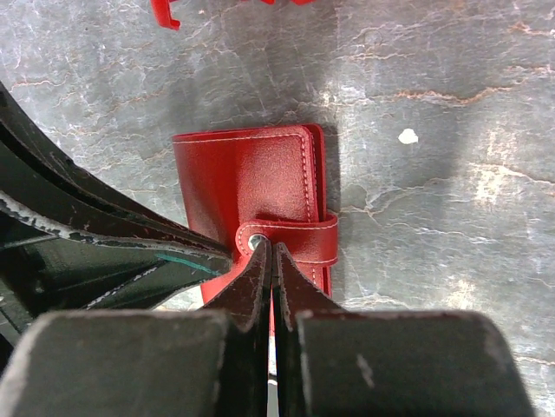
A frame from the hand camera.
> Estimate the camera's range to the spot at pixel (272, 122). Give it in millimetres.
162
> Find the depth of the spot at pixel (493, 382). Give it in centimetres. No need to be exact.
3
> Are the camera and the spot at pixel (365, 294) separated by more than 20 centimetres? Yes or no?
no
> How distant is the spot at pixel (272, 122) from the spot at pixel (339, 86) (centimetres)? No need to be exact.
4
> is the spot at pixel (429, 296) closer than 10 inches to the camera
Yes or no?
yes
